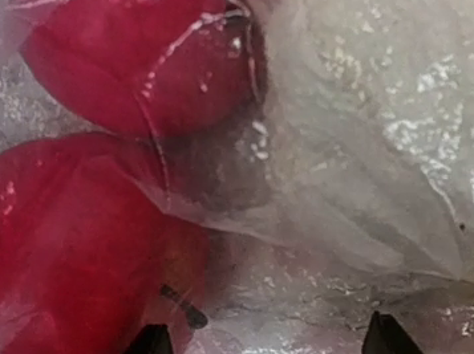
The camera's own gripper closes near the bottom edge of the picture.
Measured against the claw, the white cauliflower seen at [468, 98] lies right.
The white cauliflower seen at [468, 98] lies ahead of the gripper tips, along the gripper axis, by 0.007 m.
